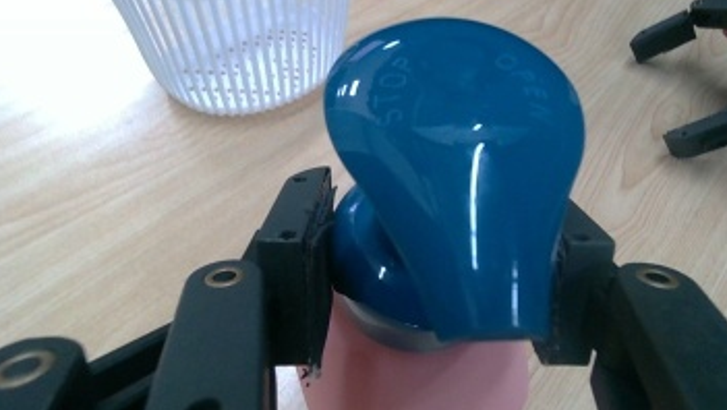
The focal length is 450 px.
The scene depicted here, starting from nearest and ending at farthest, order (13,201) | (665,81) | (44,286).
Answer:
(44,286)
(13,201)
(665,81)

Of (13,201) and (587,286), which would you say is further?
(13,201)

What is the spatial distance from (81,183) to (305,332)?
0.231 meters

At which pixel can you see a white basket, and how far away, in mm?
[228, 34], 235 mm

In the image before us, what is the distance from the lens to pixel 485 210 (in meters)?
0.070

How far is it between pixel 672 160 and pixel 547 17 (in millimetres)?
159

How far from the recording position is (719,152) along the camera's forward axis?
0.951 feet

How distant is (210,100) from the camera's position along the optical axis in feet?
0.891

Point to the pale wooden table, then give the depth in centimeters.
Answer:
(11, 25), 33.3 centimeters

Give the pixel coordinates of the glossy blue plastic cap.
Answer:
[456,170]

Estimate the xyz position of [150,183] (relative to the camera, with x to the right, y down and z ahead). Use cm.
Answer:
(-12.0, -1.2, 26.0)

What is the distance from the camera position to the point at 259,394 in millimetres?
53

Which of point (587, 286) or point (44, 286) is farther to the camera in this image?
point (44, 286)

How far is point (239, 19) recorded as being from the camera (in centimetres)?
23.0

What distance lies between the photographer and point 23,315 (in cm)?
21.5

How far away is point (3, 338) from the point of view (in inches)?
8.24

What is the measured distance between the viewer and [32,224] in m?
0.242

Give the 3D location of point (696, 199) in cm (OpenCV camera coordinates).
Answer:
(20.7, -0.3, 26.6)

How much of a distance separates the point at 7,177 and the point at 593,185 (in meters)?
0.339

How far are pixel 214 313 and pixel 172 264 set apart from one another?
182 mm

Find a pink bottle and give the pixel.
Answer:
(415,398)
